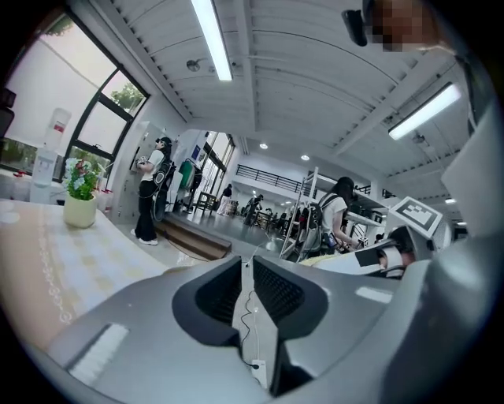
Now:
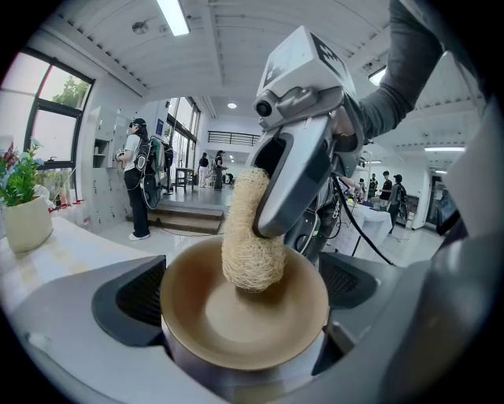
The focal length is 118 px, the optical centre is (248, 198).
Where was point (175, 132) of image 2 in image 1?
[208, 160]
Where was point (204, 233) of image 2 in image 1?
[206, 258]
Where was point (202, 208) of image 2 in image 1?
[212, 235]
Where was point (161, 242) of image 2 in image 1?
[166, 253]
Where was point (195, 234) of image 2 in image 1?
[198, 257]
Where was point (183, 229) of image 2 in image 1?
[189, 248]
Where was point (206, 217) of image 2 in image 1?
[213, 244]
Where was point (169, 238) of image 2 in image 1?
[174, 253]
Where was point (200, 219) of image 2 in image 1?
[207, 245]
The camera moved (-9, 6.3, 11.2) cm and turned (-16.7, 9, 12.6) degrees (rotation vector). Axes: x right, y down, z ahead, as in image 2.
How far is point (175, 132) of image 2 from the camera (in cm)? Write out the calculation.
In image 1: (208, 160)
Lens distortion: too large to triangulate
Depth by eye: about 387.5 cm
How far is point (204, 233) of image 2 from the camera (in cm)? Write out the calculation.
In image 1: (206, 258)
Lens distortion: too large to triangulate
Depth by eye: about 173.6 cm
